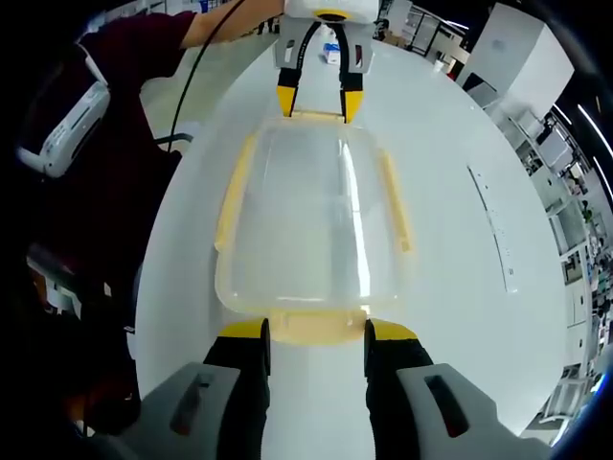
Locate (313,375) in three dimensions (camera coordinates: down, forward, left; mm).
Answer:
(142, 165, 5)

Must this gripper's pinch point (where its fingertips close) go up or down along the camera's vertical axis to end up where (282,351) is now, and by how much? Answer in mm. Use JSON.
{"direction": "down", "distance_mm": 61}

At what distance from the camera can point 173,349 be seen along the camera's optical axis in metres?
0.15

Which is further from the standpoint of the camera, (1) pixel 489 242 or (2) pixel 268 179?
(1) pixel 489 242

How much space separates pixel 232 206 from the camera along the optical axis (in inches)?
5.76

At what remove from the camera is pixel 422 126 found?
15.42 inches

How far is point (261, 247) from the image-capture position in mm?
207

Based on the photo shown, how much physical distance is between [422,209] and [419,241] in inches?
2.20

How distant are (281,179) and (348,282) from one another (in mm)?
149

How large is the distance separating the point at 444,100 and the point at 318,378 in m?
0.93

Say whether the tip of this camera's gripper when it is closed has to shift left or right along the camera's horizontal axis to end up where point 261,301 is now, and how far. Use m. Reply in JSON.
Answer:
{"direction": "left", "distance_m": 0.066}

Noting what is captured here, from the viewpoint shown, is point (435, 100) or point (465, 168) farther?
point (435, 100)

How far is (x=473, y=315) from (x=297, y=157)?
1.132 feet

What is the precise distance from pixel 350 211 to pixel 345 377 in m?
0.19

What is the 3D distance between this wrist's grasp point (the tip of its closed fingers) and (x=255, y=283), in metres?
0.10

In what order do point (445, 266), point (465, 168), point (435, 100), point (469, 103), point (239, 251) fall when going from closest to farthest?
point (239, 251) → point (445, 266) → point (465, 168) → point (435, 100) → point (469, 103)

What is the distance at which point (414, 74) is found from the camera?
25.48 inches

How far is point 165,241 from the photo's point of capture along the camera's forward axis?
198mm

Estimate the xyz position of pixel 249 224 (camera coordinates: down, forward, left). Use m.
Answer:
(-0.009, 0.216, 0.077)

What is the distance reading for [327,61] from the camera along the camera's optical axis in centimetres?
49.4

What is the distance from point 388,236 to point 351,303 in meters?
0.10

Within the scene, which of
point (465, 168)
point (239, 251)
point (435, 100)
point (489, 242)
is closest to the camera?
point (239, 251)

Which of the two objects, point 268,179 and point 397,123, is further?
point 397,123

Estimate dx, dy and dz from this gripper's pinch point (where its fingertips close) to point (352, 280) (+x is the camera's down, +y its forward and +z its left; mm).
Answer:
(-5, 79, -25)

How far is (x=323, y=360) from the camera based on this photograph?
0.568 feet

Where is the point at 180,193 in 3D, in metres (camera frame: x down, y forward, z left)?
(-0.055, 0.228, 0.191)

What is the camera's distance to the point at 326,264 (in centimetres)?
21.0
